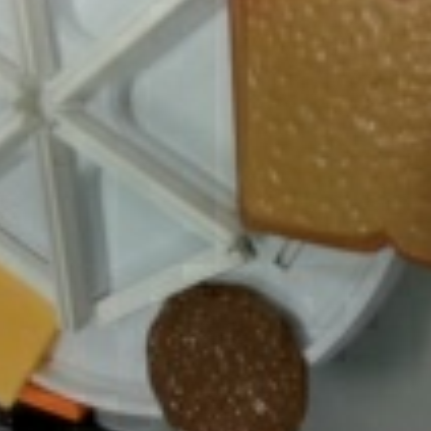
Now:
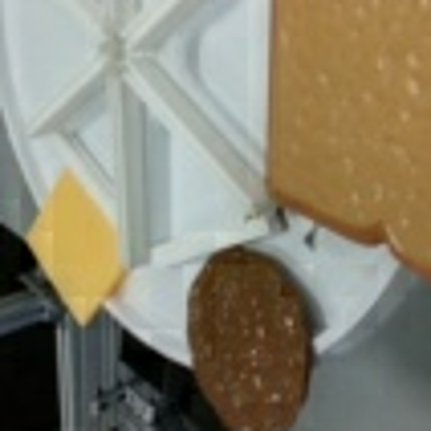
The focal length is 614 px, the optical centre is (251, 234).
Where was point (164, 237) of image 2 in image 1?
[106, 291]
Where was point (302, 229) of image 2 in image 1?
[271, 253]
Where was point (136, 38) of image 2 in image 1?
[66, 92]
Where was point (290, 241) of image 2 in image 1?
[260, 267]
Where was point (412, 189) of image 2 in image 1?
[416, 195]
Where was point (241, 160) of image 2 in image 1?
[206, 196]
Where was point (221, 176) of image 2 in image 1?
[195, 215]
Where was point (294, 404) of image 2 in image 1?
[295, 420]
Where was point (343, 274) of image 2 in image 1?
[323, 286]
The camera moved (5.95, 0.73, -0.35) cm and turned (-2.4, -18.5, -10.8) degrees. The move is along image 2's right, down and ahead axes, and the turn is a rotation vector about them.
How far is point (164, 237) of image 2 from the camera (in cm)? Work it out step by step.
In image 1: (106, 291)
Lens distortion: small
Without the rotation = (106, 291) rotated by (2.4, 18.5, 10.8) degrees = (301, 255)
Disparity in x = 301 − 164 = 137 px
Pixels from centre = 301 − 251 = 50 px
Depth = (focal length × move right − pixels from centre × move ahead) ÷ disparity = (614 × 5.95 − 50 × (-0.35)) ÷ 137 = (3653.3 − (-17.5)) ÷ 137 = 3670.8 ÷ 137 = 26.8 cm
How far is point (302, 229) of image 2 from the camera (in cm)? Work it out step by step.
In image 1: (271, 253)
Lens distortion: small
Without the rotation = (271, 253) rotated by (2.4, 18.5, 10.8) degrees = (476, 251)
Disparity in x = 476 − 302 = 174 px
Pixels from centre = 476 − 251 = 225 px
Depth = (focal length × move right − pixels from centre × move ahead) ÷ disparity = (614 × 5.95 − 225 × (-0.35)) ÷ 174 = (3653.3 − (-78.75)) ÷ 174 = 3732.05 ÷ 174 = 21.4 cm
